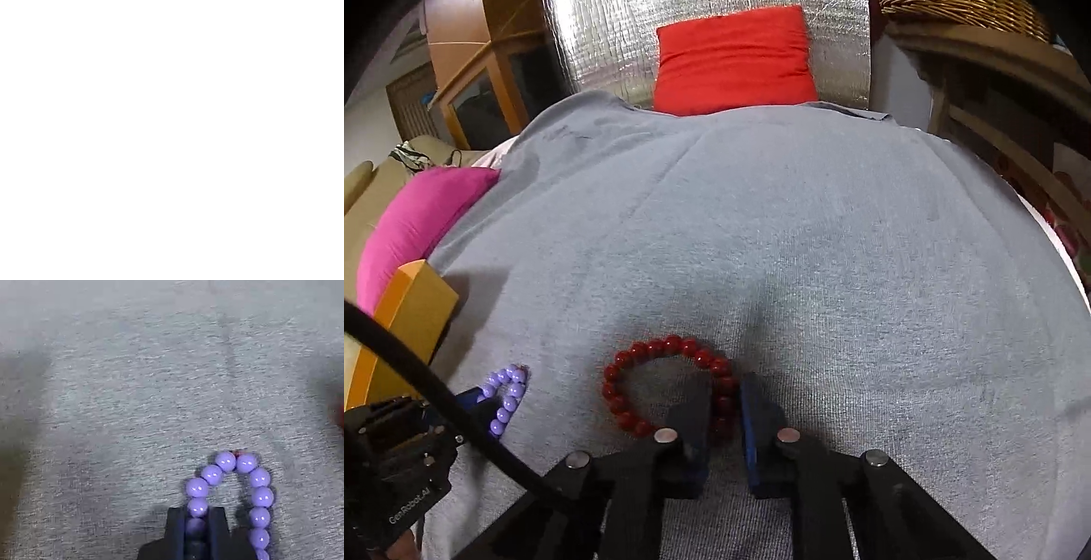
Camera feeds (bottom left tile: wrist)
i need the depth for pixel (265, 344)
Reply in plain English. -> Estimated at 7.6 in.
Can you tell how far pixel (174, 360) is from the camera? Reply in plain English. -> 7.2 in.
Let me know the depth of pixel (117, 374). Reply in plain English. -> It's 6.9 in away.
Say how far pixel (174, 451) is from pixel (185, 377). Reply in plain English. -> The distance is about 1.9 in.
Let me know whether pixel (94, 546) is farther from the camera than 3 in. Reply YES or NO. -> YES.
what is distance of pixel (174, 451) to the camera
Reply in plain English. -> Its depth is about 5.7 in.
